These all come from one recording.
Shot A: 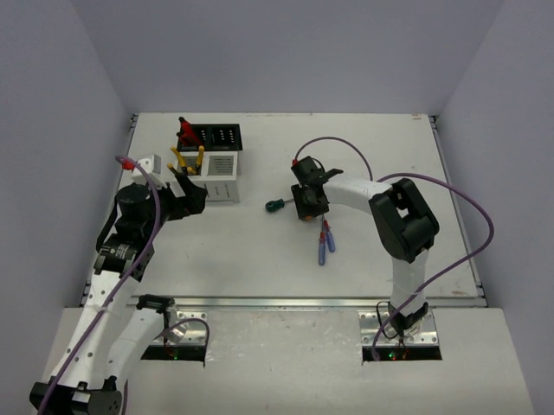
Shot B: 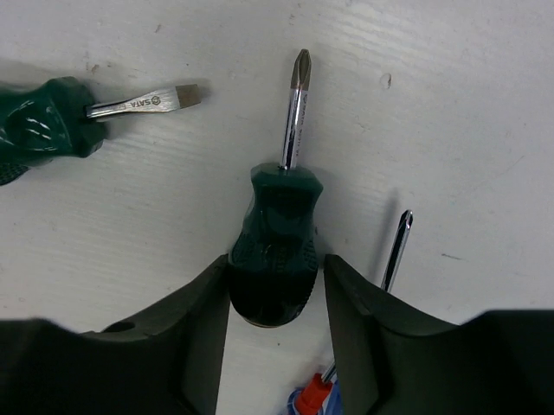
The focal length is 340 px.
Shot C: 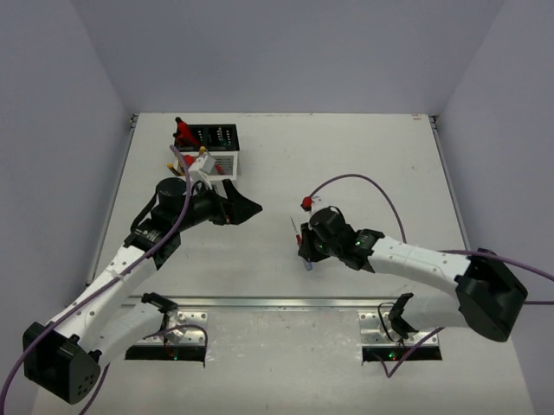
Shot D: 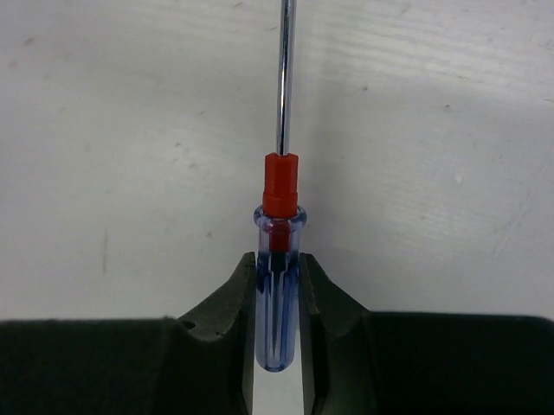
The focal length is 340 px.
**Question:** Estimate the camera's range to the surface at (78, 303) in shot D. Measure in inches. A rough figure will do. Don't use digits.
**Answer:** eight inches

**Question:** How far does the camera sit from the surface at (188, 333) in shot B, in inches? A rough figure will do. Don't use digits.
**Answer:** three inches

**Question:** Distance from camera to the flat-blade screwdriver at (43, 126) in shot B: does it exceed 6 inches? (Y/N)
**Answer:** N

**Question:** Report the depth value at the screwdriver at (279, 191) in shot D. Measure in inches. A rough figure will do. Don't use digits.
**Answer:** five inches

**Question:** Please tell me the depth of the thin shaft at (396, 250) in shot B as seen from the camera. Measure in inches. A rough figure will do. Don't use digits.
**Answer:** six inches

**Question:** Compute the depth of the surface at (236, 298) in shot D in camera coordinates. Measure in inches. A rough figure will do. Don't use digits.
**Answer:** four inches

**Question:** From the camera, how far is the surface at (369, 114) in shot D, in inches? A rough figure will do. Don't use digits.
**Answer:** six inches

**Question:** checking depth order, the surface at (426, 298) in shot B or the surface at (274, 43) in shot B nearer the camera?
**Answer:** the surface at (274, 43) in shot B

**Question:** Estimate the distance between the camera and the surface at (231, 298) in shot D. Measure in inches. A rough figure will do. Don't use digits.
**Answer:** four inches

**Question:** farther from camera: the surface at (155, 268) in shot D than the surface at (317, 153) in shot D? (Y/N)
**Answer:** Y

